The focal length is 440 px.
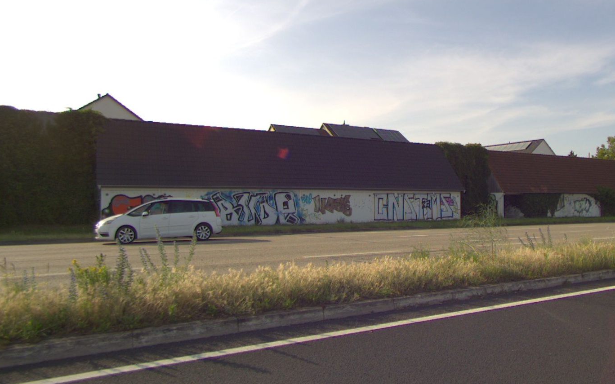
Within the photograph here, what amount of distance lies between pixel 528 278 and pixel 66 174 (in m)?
26.9

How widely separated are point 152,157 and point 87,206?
4.53 meters

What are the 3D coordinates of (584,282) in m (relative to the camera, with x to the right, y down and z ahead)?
(4.59, 1.44, 6.92)

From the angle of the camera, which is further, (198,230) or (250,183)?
(250,183)

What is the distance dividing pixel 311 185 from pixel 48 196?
15535 millimetres

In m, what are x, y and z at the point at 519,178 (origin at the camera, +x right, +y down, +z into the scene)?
(20.42, -1.23, 40.77)

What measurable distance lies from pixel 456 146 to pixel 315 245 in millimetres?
30907

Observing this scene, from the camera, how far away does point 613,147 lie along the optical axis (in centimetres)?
5364

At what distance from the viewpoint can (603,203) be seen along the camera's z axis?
149ft

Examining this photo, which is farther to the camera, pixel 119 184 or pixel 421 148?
pixel 421 148

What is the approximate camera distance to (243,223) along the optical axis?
2426 cm

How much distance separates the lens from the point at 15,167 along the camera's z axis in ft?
86.0

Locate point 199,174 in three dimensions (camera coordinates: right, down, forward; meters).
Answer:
(-6.58, -1.01, 28.14)

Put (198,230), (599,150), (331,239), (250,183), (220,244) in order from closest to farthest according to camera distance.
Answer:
(220,244) → (331,239) → (198,230) → (250,183) → (599,150)

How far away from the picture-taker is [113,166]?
87.1ft

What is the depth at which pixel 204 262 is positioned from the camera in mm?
9460

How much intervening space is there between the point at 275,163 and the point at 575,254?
2450cm

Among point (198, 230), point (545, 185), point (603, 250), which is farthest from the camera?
point (545, 185)

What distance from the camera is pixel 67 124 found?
2750 cm

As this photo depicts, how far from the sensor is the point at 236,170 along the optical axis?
96.7 feet

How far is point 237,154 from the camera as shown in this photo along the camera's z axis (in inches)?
1195

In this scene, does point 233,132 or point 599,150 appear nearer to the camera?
point 233,132

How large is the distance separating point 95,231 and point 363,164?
1953 cm
